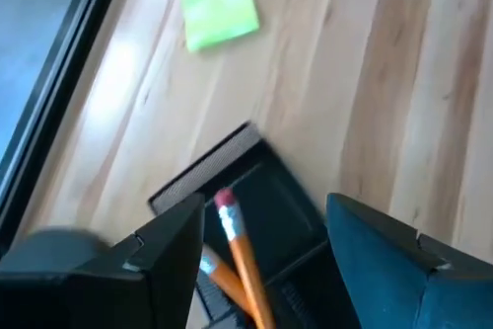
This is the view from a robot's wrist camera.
| the orange pencil @ (x=213, y=266) horizontal offset from tool tip | 1 inch left |
| the orange pencil @ (x=213, y=266) ahead of fingertips along the gripper's pointing direction | 1 inch |
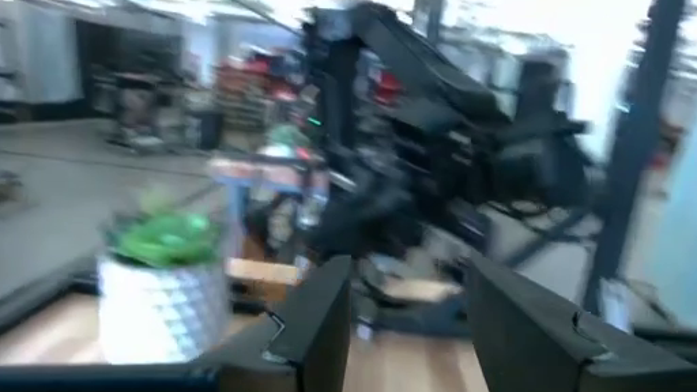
| the potted green plant @ (x=165, y=306) horizontal offset from tool tip | 9 inches left |
| the potted green plant @ (x=165, y=306) ahead of fingertips along the gripper's pointing direction | 11 inches |
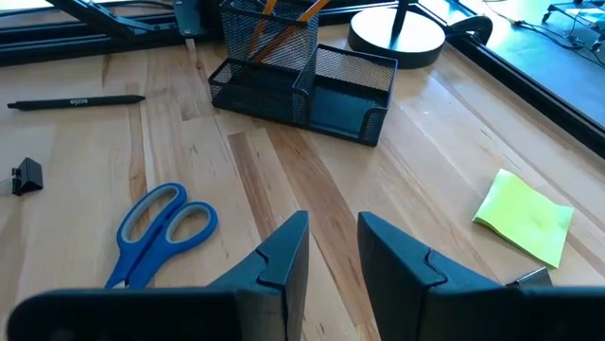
| the dark pen horizontal offset from tool tip | 13 inches left |
| the dark pen ahead of fingertips along the gripper's pointing direction | 10 inches |
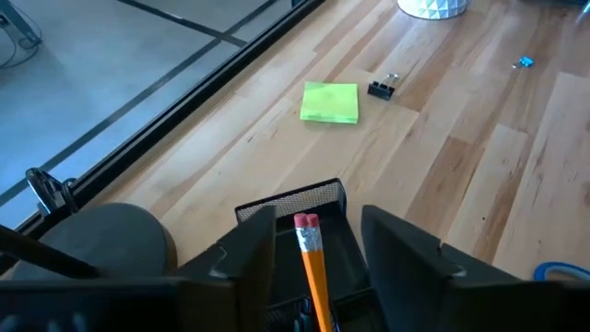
| the binder clip @ (x=382, y=90) horizontal offset from tool tip | 4 inches right |
| the binder clip @ (x=382, y=90) ahead of fingertips along the gripper's pointing direction | 13 inches |
